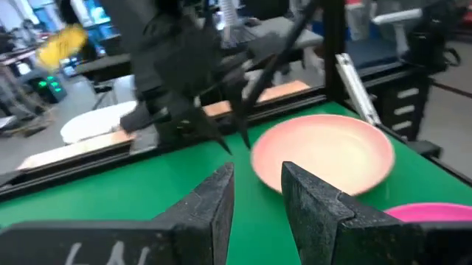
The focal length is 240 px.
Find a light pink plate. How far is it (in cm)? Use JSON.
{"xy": [341, 149], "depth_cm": 38.4}
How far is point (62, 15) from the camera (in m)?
0.711
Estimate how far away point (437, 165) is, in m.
0.324
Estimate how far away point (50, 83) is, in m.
4.127
